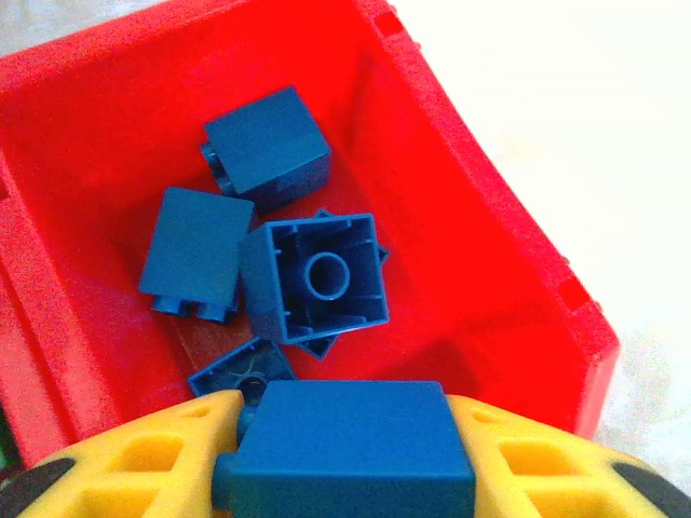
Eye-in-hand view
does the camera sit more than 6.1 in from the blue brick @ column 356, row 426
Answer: nope
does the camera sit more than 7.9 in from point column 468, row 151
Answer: nope
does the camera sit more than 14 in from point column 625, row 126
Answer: nope
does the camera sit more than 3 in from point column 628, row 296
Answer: yep
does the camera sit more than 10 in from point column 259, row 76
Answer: nope
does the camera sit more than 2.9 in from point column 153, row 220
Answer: yep
